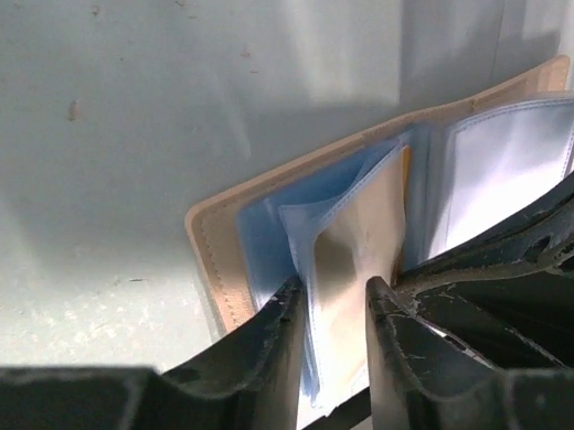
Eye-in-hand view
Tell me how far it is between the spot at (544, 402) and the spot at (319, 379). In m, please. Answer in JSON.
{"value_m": 0.142}
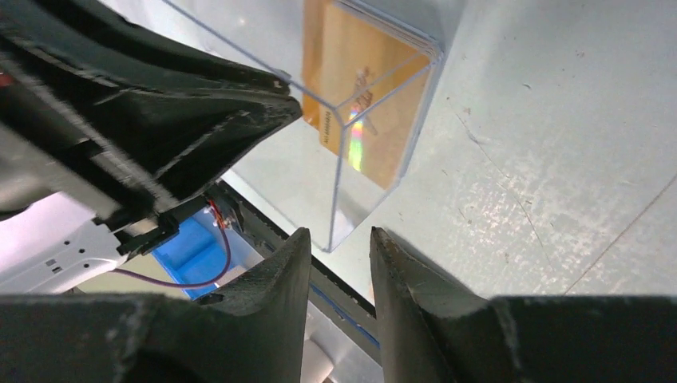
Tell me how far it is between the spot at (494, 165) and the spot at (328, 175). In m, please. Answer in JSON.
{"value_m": 0.132}
